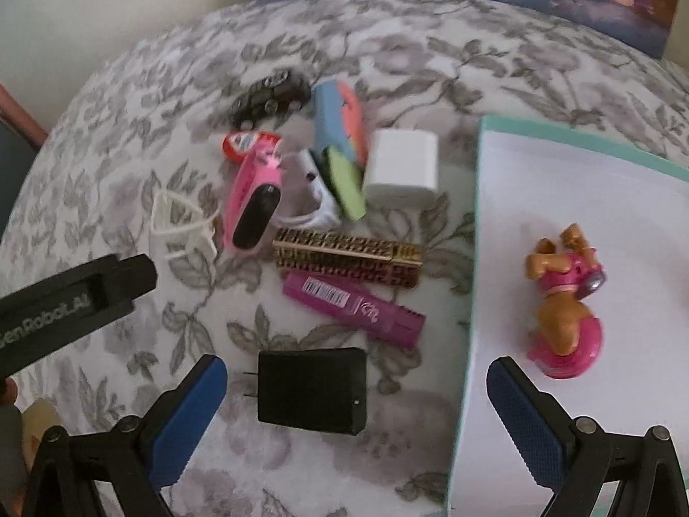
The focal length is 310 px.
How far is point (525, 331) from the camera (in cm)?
15.1
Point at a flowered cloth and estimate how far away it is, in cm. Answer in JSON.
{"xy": [399, 48], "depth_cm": 23.7}
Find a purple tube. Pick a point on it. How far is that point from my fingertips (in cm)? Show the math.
Where the fingertips would meet: at (356, 351), depth ≈ 12.9 cm
Purple tube: at (353, 308), depth ≈ 16.3 cm
Ahead = object depth − fingertip depth = 16.3 − 12.9 = 3.4 cm
Right of the fingertips ≈ -0.1 cm
Down from the fingertips ≈ -1.4 cm
Distance = √(ahead² + right² + down²) = √(3.4² + (-0.1)² + (-1.4)²) = 3.7 cm
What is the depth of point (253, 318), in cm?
18.2
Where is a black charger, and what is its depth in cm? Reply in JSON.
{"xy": [312, 390], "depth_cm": 13.6}
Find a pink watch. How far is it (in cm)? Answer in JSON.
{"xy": [254, 201], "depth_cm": 16.3}
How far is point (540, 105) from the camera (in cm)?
19.4
